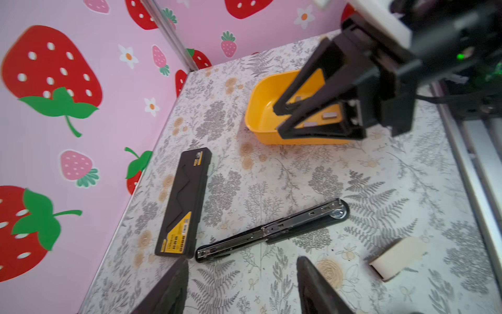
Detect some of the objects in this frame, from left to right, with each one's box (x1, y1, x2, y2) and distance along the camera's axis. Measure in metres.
- black rectangular box: [155, 148, 212, 259], 0.374 m
- white eraser block: [369, 237, 428, 281], 0.224 m

